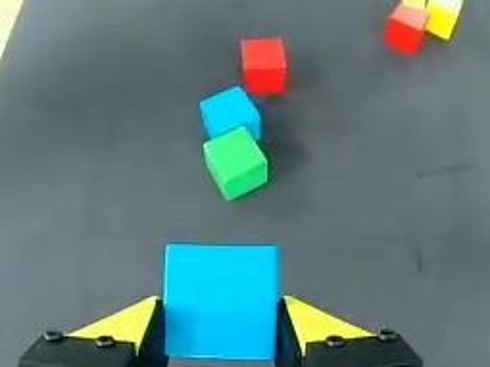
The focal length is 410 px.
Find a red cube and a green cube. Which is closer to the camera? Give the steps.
Red cube: pixel (264, 54), depth ≈ 28.8 cm
Green cube: pixel (237, 164), depth ≈ 24.4 cm
Depths: 24.4 < 28.8
Answer: green cube
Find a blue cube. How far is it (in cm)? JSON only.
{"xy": [220, 289], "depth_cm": 10.1}
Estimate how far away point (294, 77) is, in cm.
31.3
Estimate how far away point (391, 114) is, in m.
0.291
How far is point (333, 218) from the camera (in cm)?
25.3
